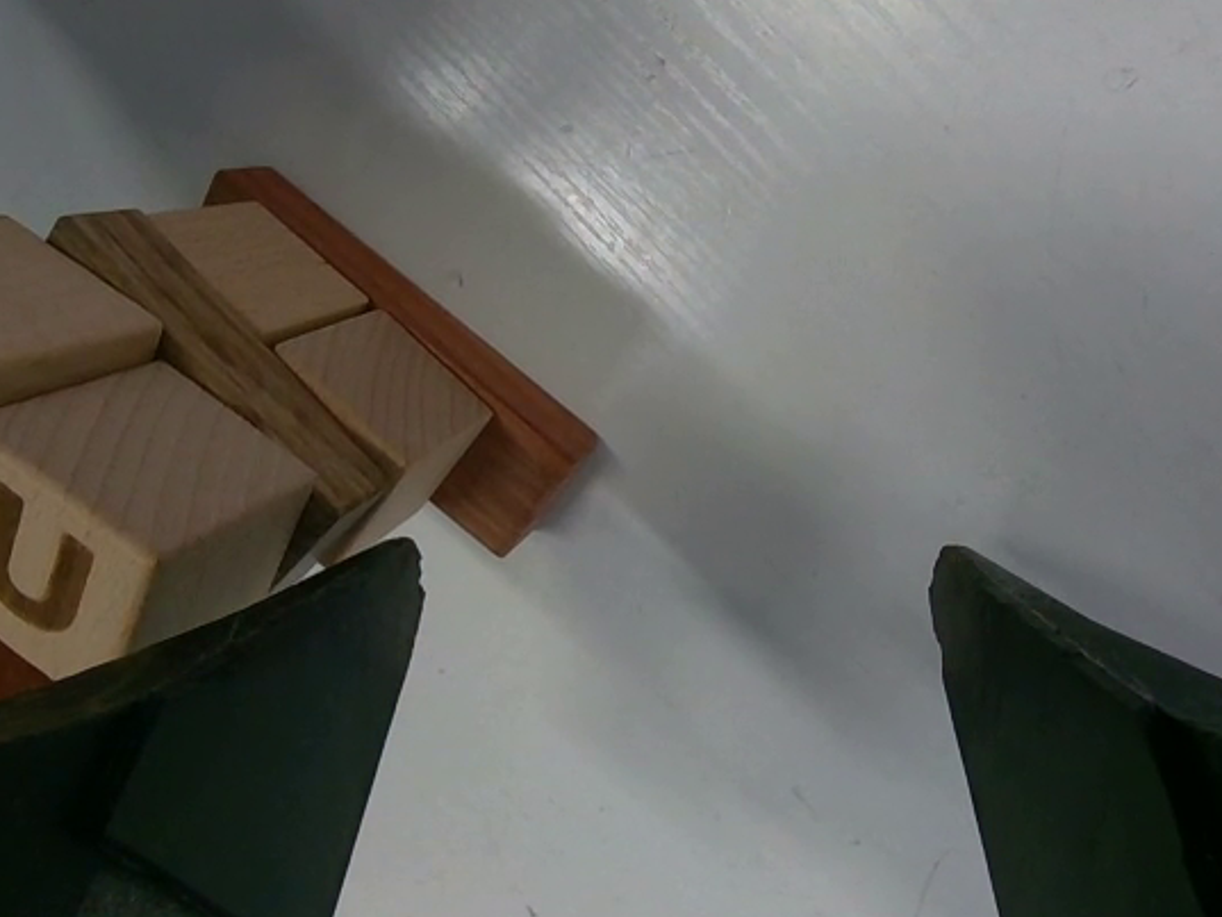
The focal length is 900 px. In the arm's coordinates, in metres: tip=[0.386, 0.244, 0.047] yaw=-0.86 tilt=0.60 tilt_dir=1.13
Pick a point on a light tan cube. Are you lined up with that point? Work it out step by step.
Light tan cube: at (42, 326)
Spot straight below the gripper: (726, 492)
Gap right in the image ≈ -0.070 m
Gap up in the image ≈ 0.046 m
Image right, in the arm's axes = (cos(yaw), sin(yaw)) = (cos(-0.86), sin(-0.86)) = (0.652, -0.758)
Image up, in the arm's axes = (-sin(yaw), cos(yaw)) = (0.758, 0.652)
Move = gap right × image right + gap up × image up = -0.070 × (0.652, -0.758) + 0.046 × (0.758, 0.652) = (-0.011, 0.083) m
New position = tip + move = (0.386, 0.244) + (-0.011, 0.083) = (0.375, 0.327) m
Length of the move = √((-0.011)² + 0.083²) = 0.084 m
Lined up (within 0.02 m)? 0.084 ≥ 0.02, so no
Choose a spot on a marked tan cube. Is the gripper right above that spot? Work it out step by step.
Marked tan cube: at (128, 513)
Spot straight below the gripper: (726, 492)
Gap right in the image ≈ -0.051 m
Gap up in the image ≈ 0.025 m, ignoring height (the point only appears below the landing spot because of the viewpoint)
Image right, in the arm's axes = (cos(yaw), sin(yaw)) = (cos(-0.86), sin(-0.86)) = (0.652, -0.758)
Image up, in the arm's axes = (-sin(yaw), cos(yaw)) = (0.758, 0.652)
Move = gap right × image right + gap up × image up = -0.051 × (0.652, -0.758) + 0.025 × (0.758, 0.652) = (-0.014, 0.055) m
New position = tip + move = (0.386, 0.244) + (-0.014, 0.055) = (0.372, 0.299) m
Length of the move = √((-0.014)² + 0.055²) = 0.057 m
Lined up (within 0.02 m)? 0.057 ≥ 0.02, so no
